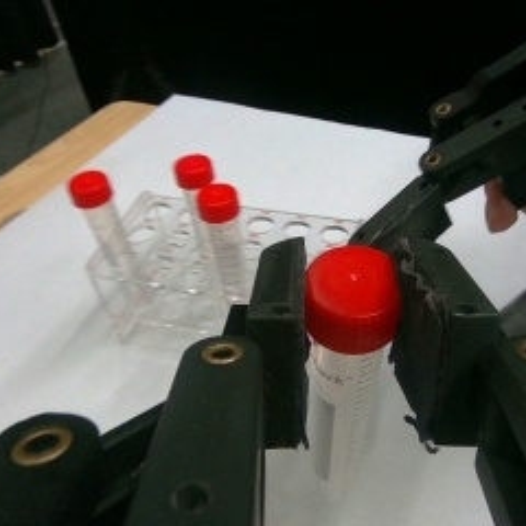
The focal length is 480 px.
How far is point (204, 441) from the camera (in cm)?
5.3
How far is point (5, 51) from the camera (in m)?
2.14
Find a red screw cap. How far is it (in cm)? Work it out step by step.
Pixel: (353, 290)
Opposite edges: (352, 246), (352, 353)
Span in the image = 353 − 246 = 107 px
Actual span ≈ 2.0 cm
Depth = focal length × actual span ÷ span in the image = 480 × 2.0 ÷ 107 = 9.0 cm
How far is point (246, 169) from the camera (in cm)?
47.5
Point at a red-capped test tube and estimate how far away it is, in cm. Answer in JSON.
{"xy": [218, 198], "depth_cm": 23.2}
